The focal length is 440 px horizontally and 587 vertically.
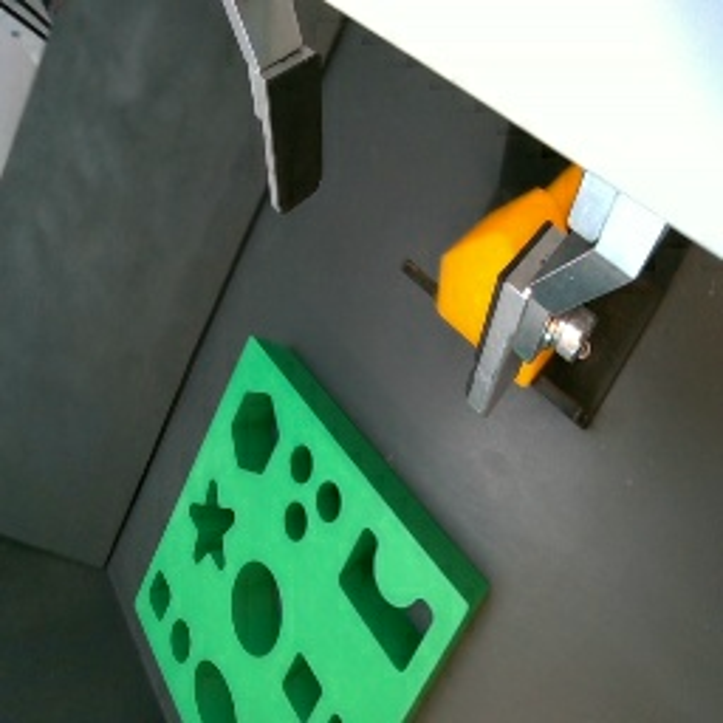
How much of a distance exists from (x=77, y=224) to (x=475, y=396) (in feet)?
1.419

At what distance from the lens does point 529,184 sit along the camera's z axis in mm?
301

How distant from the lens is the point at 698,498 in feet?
0.811

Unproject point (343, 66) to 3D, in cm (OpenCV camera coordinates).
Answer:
(-0.9, -21.2, 41.6)

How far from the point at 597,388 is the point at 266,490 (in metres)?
0.239

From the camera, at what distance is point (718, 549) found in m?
0.241

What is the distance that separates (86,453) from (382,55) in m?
0.434

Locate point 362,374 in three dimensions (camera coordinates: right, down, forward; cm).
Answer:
(0.8, 0.6, 37.0)

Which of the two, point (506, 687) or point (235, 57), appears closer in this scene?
point (506, 687)

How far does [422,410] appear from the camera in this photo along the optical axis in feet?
1.115

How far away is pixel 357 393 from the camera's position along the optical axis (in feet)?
1.216

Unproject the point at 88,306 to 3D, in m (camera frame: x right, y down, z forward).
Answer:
(-0.266, -0.044, 0.442)

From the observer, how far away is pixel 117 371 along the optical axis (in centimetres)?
46.4

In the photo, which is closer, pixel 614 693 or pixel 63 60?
pixel 614 693

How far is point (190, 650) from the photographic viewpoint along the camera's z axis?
37.1 cm

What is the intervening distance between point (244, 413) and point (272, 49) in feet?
0.876

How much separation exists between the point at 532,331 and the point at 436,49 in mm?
54

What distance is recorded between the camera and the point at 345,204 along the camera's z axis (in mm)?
398

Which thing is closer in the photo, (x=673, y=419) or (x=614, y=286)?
(x=614, y=286)

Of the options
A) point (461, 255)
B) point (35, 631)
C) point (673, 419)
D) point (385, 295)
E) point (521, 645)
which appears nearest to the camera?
point (461, 255)

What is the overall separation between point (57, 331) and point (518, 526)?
0.449 meters

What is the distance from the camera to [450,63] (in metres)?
0.079

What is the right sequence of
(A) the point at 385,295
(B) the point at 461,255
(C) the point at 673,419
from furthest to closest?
(A) the point at 385,295 > (C) the point at 673,419 > (B) the point at 461,255
